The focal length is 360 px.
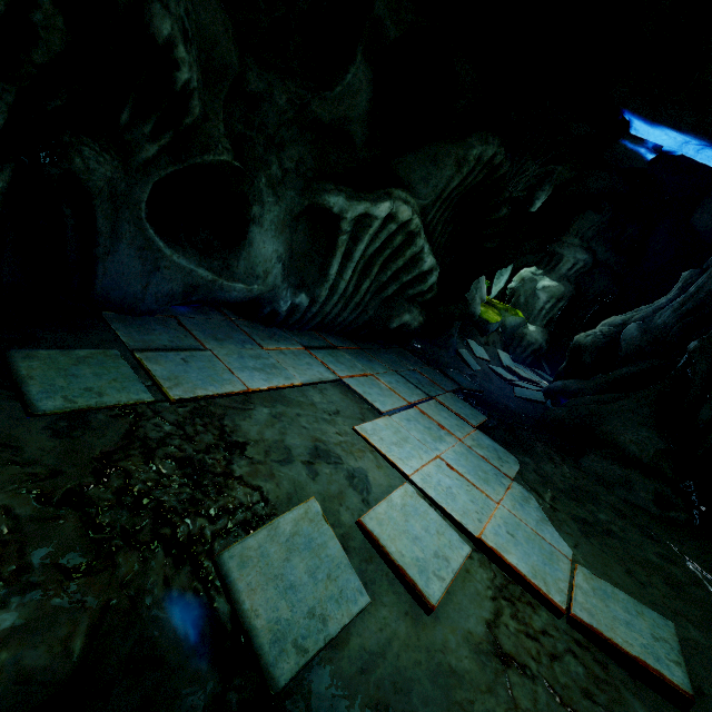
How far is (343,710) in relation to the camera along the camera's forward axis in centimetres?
198

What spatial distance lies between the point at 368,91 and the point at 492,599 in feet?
19.6

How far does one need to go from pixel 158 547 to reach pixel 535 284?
14965 millimetres

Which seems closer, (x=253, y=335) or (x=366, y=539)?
(x=366, y=539)

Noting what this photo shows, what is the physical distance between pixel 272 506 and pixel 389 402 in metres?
2.69

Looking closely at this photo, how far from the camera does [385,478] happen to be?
3463 millimetres

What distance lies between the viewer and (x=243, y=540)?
89.1 inches

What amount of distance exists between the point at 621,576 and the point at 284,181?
5.86 metres

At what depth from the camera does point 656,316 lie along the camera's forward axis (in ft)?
28.3

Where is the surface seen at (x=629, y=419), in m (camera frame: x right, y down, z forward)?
(4.55, 1.07, 5.93)

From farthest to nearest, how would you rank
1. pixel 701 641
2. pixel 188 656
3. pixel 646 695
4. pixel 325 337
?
pixel 325 337
pixel 701 641
pixel 646 695
pixel 188 656

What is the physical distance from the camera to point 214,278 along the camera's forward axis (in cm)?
420

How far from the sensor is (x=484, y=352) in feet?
39.7

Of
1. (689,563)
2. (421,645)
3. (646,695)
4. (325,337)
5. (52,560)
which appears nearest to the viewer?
(52,560)

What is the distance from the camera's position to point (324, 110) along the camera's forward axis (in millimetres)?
4641

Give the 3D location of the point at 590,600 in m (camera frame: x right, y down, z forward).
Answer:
(2.00, 2.09, 3.04)

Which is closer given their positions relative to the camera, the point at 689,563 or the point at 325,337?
the point at 689,563

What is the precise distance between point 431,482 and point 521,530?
100cm

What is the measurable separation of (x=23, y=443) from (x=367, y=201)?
4255 mm

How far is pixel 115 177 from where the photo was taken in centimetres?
319

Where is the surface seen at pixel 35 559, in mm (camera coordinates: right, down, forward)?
(-1518, 960, 1684)

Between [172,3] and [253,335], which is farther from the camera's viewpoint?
[253,335]

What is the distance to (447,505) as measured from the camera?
11.3 ft
